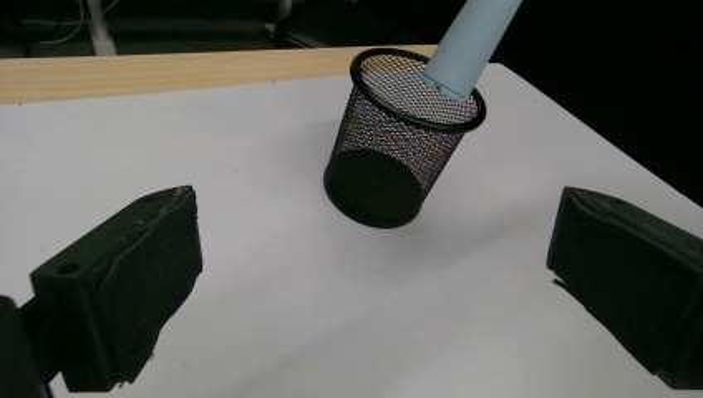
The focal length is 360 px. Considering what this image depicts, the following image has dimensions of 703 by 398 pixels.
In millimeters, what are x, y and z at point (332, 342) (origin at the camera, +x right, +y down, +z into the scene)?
(-11, 81, 204)

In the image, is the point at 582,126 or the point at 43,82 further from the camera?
the point at 582,126

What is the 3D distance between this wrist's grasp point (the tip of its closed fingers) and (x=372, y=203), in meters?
0.145

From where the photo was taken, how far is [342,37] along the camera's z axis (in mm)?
957

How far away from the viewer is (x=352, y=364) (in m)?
0.198

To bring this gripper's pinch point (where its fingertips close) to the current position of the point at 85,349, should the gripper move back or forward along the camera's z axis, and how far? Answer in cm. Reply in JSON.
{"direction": "back", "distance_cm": 5.3}

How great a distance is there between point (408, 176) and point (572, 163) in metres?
0.289

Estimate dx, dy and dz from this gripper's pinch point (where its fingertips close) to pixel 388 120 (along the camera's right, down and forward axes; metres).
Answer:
(0.011, -0.047, 0.092)

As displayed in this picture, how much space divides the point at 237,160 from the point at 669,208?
47.2 centimetres

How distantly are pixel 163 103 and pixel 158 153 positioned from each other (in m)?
0.062

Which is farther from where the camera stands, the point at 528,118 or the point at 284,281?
the point at 528,118

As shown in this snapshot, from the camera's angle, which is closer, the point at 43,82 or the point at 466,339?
the point at 466,339

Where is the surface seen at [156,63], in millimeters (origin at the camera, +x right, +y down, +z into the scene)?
(-200, -139, 368)

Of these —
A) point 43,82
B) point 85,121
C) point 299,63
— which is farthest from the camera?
point 299,63

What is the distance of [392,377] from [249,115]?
0.239 meters

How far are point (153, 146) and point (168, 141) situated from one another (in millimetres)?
12

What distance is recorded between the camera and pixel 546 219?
0.332 m

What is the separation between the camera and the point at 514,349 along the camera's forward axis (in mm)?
232

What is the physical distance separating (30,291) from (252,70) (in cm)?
30.0

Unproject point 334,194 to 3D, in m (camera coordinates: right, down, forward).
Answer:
(-0.013, -0.003, 0.272)

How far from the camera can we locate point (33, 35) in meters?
1.307

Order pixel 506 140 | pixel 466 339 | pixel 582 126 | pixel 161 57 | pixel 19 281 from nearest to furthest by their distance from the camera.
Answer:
pixel 19 281 → pixel 466 339 → pixel 161 57 → pixel 506 140 → pixel 582 126

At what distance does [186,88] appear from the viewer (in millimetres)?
352

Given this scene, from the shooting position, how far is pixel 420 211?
0.968ft

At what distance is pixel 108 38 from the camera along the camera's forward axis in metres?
1.347

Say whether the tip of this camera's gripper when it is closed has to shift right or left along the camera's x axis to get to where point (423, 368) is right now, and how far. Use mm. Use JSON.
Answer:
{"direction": "right", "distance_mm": 32}

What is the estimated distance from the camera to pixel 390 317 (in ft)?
0.735
